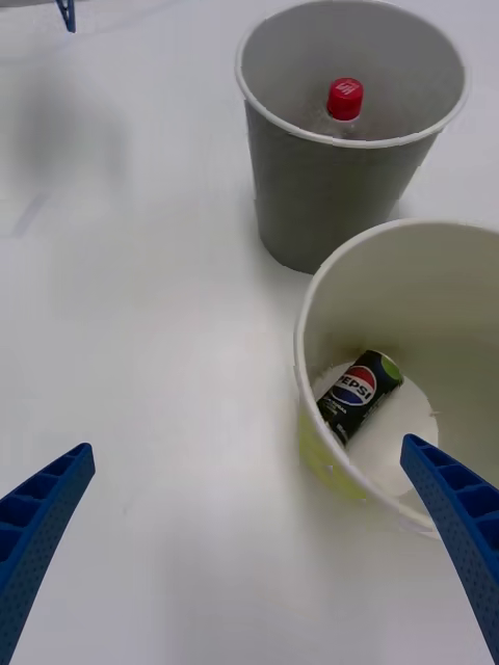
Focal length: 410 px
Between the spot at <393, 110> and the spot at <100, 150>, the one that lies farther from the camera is the spot at <100, 150>.
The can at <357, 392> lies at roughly 42.0 cm from the camera.
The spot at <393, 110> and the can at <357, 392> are 29.5 cm apart.
